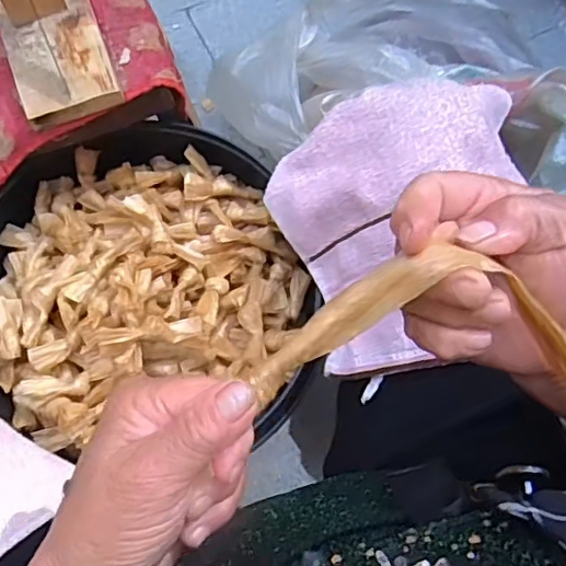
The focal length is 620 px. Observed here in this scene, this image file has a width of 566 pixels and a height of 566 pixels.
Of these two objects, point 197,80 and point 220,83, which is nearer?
point 220,83

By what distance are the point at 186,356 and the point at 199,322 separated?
0.030 meters

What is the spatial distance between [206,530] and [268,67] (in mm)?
609

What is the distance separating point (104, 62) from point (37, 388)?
258 millimetres

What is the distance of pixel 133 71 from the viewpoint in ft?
1.583

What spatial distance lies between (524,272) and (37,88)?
37.8 cm

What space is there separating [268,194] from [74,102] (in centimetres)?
16.2

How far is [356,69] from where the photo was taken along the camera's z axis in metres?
0.776

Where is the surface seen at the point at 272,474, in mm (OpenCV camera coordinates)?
(-14, 249, 813)

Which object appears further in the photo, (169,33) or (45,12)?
(169,33)

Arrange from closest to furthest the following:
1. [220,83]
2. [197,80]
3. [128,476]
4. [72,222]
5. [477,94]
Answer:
[128,476] → [477,94] → [72,222] → [220,83] → [197,80]

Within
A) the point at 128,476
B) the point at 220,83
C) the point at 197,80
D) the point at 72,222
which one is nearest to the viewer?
the point at 128,476

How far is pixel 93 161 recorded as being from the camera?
1.898 ft

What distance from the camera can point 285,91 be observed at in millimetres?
730

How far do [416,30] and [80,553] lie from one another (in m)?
0.728

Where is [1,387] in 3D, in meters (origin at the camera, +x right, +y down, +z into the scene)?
(-0.236, 0.087, 0.521)

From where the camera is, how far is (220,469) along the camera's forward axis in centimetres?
25.2

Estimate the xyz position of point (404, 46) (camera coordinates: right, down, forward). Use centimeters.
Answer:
(15.2, -29.5, 76.1)

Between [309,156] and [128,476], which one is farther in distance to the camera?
[309,156]

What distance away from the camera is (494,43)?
76.1 cm

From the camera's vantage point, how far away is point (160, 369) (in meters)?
0.499

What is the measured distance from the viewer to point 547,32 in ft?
3.319

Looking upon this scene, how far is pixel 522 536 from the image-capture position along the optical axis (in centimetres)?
22.2
